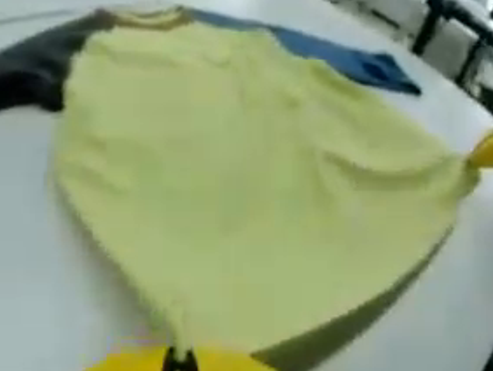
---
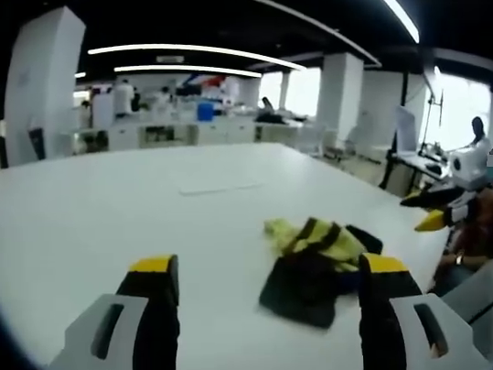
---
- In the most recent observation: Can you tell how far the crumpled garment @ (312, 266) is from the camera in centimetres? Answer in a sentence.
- It's about 26.3 centimeters away.
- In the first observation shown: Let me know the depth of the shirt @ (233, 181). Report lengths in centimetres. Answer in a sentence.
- It's about 24.0 centimeters away.
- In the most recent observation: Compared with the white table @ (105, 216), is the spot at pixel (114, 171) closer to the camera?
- No.
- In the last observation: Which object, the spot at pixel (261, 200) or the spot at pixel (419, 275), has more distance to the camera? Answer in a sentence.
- The spot at pixel (261, 200) is more distant.
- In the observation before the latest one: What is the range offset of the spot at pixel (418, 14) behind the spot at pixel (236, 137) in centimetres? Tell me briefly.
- 156.6 centimeters more distance.
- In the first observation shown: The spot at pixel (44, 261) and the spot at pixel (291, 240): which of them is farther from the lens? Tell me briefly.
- The spot at pixel (291, 240), by depth.
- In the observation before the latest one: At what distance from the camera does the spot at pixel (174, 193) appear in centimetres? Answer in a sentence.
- The camera is 21.7 centimeters from the spot at pixel (174, 193).
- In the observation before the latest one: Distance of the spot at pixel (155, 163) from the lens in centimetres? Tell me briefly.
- Somewhere near 23.0 centimeters.
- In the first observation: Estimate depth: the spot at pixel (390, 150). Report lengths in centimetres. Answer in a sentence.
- It's roughly 33.8 centimeters from the lens.
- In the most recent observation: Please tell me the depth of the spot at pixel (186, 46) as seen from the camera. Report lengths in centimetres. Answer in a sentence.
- It's roughly 364.8 centimeters from the lens.
